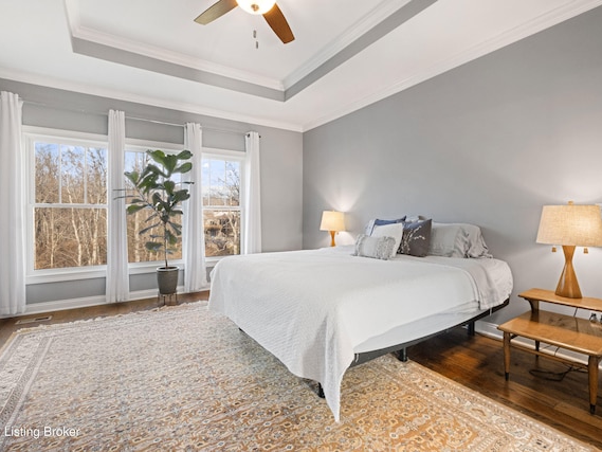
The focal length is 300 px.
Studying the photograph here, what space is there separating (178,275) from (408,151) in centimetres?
339

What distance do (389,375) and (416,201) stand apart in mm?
2074

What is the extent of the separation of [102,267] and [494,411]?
430 cm

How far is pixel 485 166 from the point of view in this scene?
284 centimetres

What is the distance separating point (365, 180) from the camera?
13.6ft

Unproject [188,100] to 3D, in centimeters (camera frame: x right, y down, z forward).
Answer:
(-156, -175, 410)

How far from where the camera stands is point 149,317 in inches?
127

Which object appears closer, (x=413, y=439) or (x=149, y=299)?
(x=413, y=439)

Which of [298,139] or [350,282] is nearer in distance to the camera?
[350,282]

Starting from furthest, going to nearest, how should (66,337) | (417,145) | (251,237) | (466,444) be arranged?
(251,237) > (417,145) > (66,337) > (466,444)

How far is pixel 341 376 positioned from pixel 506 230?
2189mm

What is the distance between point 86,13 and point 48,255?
8.93ft

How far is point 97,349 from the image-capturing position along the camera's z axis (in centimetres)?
244

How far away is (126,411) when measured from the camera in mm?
1670

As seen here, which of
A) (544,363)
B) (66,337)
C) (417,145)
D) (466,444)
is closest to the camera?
(466,444)

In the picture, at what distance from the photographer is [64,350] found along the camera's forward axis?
2.42 metres

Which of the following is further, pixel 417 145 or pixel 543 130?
pixel 417 145

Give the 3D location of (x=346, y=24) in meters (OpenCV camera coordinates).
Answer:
(0.44, -1.93, 2.85)

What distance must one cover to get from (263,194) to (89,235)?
2506mm

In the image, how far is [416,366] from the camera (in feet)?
7.13

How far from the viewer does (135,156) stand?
4.07 meters

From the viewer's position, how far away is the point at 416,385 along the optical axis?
1.92 metres

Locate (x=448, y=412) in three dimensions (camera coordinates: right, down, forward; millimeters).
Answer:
(822, 1042, 1657)
